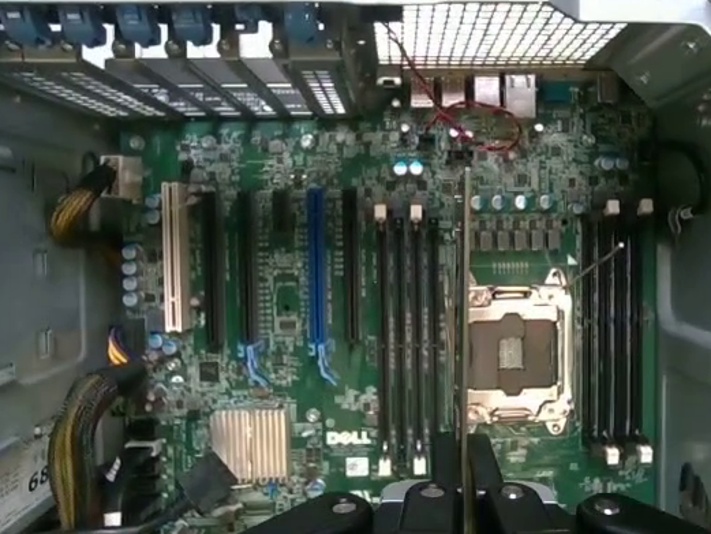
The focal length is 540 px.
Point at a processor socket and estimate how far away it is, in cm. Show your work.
Location: (520, 324)
Opposite edges: (519, 287), (519, 421)
Span in the image = 421 - 287 = 134 px
Physical span ≈ 8.2 cm
Depth = focal length · physical span / span in the image = 540 · 8.2 / 134 = 33.0 cm
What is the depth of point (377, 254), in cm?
32.7
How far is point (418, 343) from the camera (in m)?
0.328
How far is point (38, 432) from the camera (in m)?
0.257
